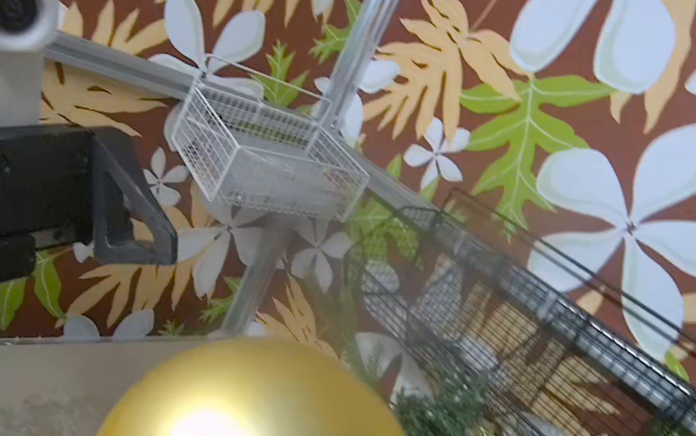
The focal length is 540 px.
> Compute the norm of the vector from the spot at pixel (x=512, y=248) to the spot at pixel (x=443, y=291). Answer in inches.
I'd say 4.3 inches.
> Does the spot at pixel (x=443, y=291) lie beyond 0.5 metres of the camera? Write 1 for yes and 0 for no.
1
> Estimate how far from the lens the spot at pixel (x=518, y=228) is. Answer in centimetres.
The spot at pixel (x=518, y=228) sits about 72.7 centimetres away.
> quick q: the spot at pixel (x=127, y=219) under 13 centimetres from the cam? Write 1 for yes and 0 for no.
0
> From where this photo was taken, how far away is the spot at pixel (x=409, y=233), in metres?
Around 0.827 metres.
